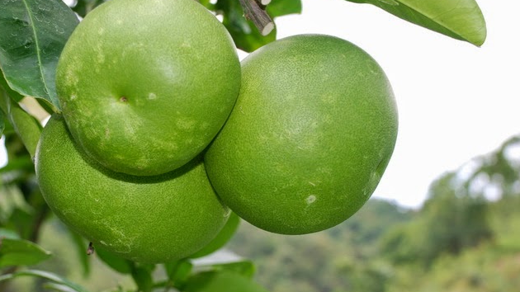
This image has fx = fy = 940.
Report the depth value at the large green fruit @ (x=304, y=134).

The z-distance from the camera to the large green fruit @ (x=304, y=134) is 0.581 m.

Give the depth of pixel (x=294, y=132) relative to the camera.

From the look of it, pixel (x=294, y=132) is 0.581 m from the camera.

Along the viewing direction, how far away is the fruit cluster @ (x=206, y=131)?

Looking through the camera, the fruit cluster @ (x=206, y=131) is about 0.574 m away.

What distance separates pixel (x=281, y=110) from the camera?

Pixel (x=281, y=110) appears at a camera distance of 0.584 m.

